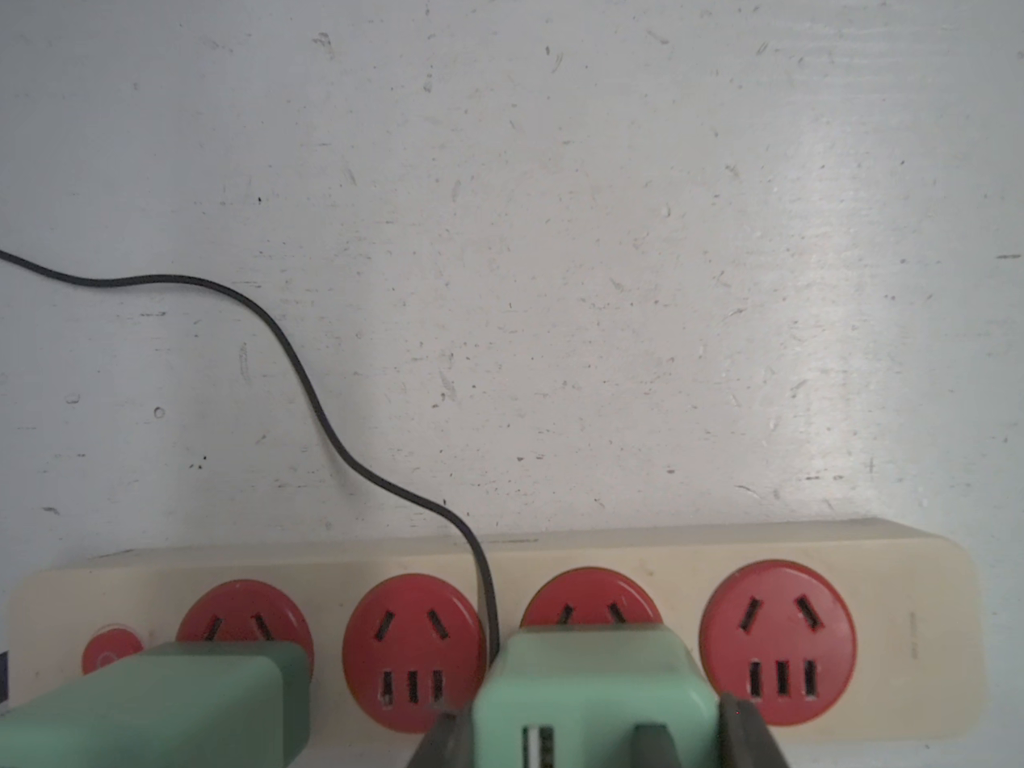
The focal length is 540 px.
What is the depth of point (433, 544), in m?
0.144
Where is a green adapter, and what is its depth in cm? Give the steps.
Position in the image: (574, 686)
Opposite edges: (474, 745), (716, 735)
Span in pixels = √((716 - 474)² + (745 - 735)²) = 242 px
True span ≈ 3.7 cm
Distance from the camera = focal length × true span / span in pixels = 540 × 3.7 / 242 = 8.3 cm
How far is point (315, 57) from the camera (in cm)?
17.2
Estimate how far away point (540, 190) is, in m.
0.164
